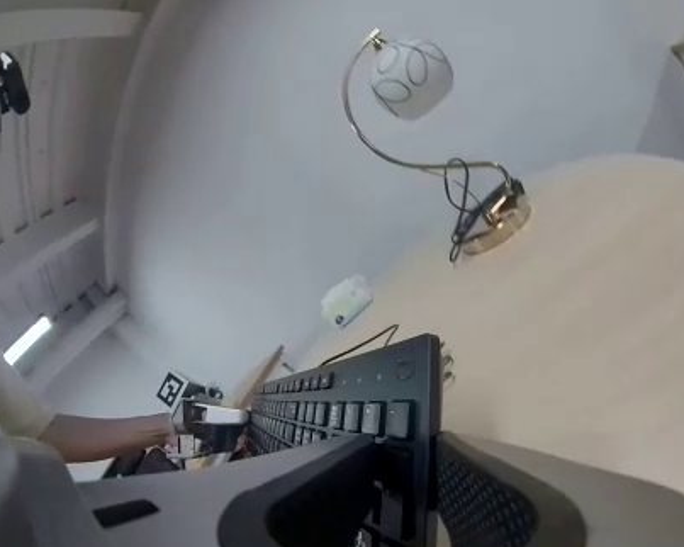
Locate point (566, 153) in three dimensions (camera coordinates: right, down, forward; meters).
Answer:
(0.859, -0.518, 0.741)

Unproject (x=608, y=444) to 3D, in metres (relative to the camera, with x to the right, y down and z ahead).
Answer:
(0.151, 0.100, 0.078)

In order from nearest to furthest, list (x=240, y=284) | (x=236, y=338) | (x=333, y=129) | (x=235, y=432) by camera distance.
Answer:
(x=235, y=432)
(x=333, y=129)
(x=240, y=284)
(x=236, y=338)

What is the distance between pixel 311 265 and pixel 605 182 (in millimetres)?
1369

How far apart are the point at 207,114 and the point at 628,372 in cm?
177.8

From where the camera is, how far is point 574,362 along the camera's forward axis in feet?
0.451

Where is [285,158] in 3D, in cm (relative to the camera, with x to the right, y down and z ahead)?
(-29.1, -56.6, 126.4)

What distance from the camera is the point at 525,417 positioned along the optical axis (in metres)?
0.143

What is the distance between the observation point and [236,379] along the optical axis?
2235 millimetres

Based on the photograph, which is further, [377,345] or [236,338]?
[236,338]

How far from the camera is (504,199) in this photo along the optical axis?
405mm

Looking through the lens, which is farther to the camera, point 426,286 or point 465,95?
point 465,95

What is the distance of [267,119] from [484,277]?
1287mm

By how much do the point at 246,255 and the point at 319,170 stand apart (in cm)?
75.0

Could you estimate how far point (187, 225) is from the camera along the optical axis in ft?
5.726

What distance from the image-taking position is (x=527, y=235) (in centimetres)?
32.8

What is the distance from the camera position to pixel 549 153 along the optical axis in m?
0.772

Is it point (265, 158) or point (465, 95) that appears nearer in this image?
point (465, 95)

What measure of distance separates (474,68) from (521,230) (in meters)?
0.889

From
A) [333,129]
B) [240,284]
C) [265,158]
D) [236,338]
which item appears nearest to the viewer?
[333,129]

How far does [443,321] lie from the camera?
1.126ft

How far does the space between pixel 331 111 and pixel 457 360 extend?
1181 mm

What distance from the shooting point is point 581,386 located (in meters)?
0.120
